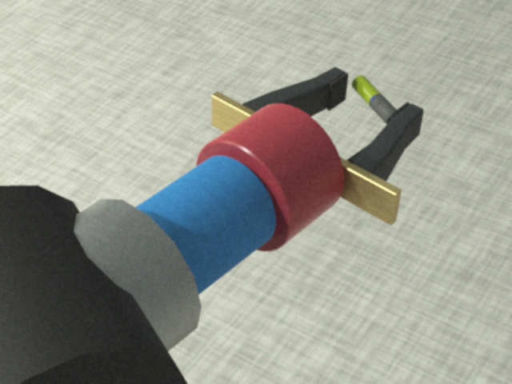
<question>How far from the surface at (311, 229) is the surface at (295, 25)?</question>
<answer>369 mm</answer>
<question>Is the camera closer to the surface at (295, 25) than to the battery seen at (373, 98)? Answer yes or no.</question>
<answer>No</answer>
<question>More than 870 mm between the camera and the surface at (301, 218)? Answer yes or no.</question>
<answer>No</answer>
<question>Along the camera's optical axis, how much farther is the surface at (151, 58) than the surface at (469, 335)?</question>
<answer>335 mm</answer>
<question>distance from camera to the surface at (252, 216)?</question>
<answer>484 mm</answer>
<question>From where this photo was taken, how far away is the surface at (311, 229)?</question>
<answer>938 mm</answer>
